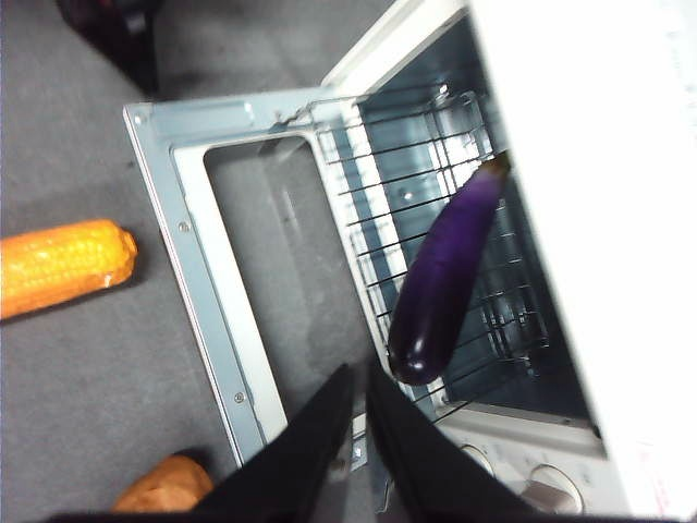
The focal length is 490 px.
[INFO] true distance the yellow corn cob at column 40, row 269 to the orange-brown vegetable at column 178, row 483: 0.153 m
